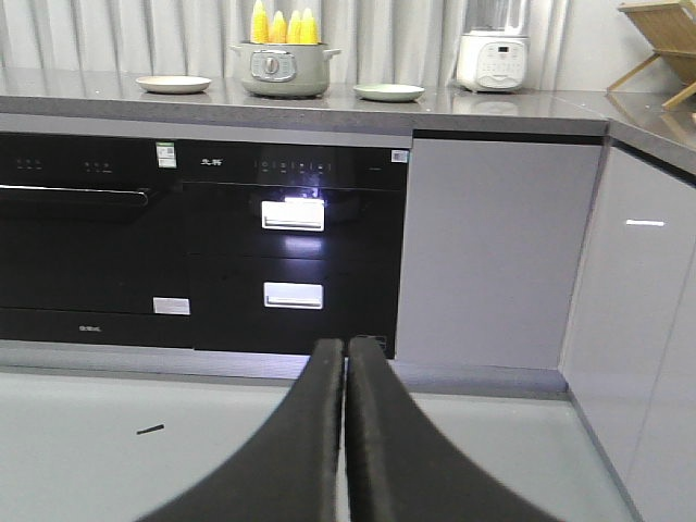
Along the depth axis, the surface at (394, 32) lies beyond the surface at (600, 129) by 0.5 meters.
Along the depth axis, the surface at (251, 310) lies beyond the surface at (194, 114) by 0.2 meters.
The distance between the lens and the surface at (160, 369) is 1.6 meters.
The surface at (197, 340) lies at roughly 1.6 meters from the camera.
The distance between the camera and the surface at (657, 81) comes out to 1.8 meters.
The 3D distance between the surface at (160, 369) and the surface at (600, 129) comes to 1.4 meters.
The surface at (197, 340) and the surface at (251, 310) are 0.2 meters apart.
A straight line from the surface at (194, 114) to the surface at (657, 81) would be 1.5 meters long.
